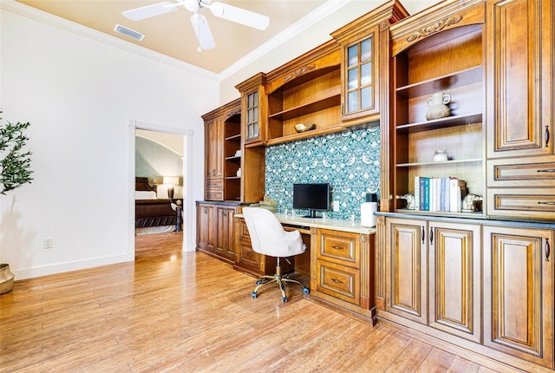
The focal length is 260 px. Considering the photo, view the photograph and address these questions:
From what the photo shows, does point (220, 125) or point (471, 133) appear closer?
point (471, 133)

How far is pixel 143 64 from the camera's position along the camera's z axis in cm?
445

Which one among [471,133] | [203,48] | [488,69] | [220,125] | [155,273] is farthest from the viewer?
[220,125]

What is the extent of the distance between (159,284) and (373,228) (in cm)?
262

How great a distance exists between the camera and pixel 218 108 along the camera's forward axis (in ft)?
15.5

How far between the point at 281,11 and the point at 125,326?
13.2 feet

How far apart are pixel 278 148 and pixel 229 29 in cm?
191

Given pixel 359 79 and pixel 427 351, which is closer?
pixel 427 351

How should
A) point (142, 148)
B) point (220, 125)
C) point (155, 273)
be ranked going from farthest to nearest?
1. point (142, 148)
2. point (220, 125)
3. point (155, 273)

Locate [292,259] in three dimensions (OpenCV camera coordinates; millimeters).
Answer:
(221, 1068, 3730)

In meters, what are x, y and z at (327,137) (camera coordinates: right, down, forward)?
(0.65, -0.64, 3.32)

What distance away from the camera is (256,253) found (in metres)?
3.51

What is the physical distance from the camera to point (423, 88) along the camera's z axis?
2.36m

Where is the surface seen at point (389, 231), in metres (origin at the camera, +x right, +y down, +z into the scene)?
(0.99, 0.39, 2.26)

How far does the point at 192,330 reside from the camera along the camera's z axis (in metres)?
2.16

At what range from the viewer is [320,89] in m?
3.39

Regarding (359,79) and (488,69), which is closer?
(488,69)

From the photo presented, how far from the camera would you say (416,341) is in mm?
2014

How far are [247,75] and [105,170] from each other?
2927mm

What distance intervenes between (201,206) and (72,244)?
1.99 metres

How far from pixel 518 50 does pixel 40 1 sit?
515 centimetres

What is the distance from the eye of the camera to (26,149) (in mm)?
3424

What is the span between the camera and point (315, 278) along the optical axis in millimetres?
2729
